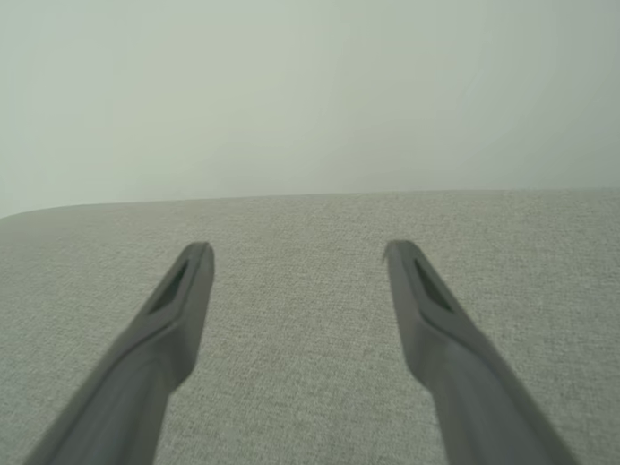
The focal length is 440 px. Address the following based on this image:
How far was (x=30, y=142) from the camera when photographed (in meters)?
0.69

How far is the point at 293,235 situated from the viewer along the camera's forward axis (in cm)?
32.6

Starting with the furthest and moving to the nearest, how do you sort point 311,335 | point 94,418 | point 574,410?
1. point 311,335
2. point 574,410
3. point 94,418

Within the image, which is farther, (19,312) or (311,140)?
(311,140)

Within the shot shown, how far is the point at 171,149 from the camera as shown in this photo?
0.59 m

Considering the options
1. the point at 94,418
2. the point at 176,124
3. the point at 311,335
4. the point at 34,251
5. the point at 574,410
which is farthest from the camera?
the point at 176,124

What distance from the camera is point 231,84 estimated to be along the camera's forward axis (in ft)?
1.67

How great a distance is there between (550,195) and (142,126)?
19.67 inches

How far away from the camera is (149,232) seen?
1.255ft

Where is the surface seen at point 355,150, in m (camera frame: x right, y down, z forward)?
(0.052, -0.093, 0.499)

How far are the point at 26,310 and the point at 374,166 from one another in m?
0.36

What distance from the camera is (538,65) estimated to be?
392 millimetres

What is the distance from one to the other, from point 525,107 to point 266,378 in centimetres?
35.2

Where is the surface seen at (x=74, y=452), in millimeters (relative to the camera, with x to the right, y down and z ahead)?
(-33, 31, 60)

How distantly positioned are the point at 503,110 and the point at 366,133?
0.444 feet

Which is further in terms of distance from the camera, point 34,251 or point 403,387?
point 34,251

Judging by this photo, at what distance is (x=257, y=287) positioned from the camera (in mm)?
277

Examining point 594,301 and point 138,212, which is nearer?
point 594,301

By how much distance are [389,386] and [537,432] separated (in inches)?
5.34

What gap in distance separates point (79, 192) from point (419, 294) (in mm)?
751

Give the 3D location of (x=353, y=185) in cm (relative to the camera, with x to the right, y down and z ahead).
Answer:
(5.2, -5.6, 52.4)

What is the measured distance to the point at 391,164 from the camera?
1.618 feet

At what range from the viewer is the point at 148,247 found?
35.6 cm
